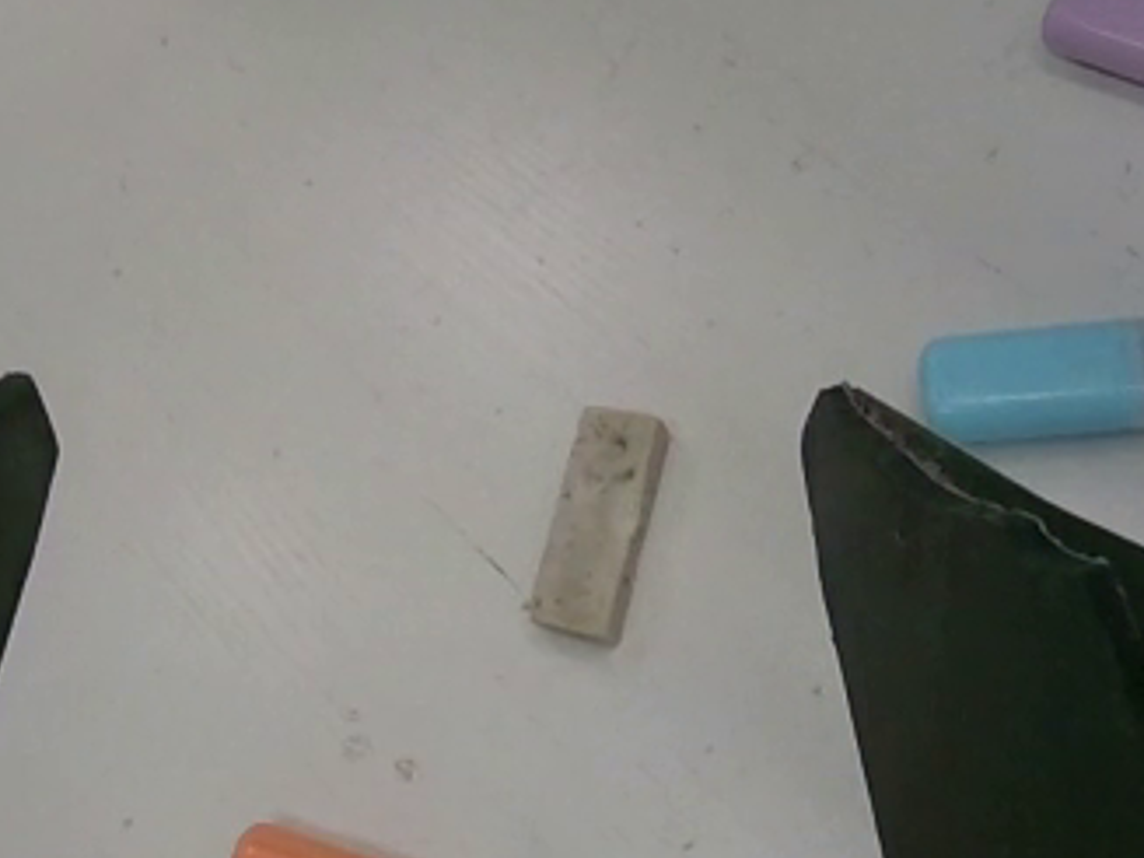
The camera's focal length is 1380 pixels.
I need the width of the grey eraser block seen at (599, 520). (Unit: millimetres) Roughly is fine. The width across the grey eraser block seen at (599, 520) works out to 22 millimeters.
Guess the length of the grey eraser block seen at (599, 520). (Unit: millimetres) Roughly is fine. The actual length of the grey eraser block seen at (599, 520) is close to 55 millimeters.
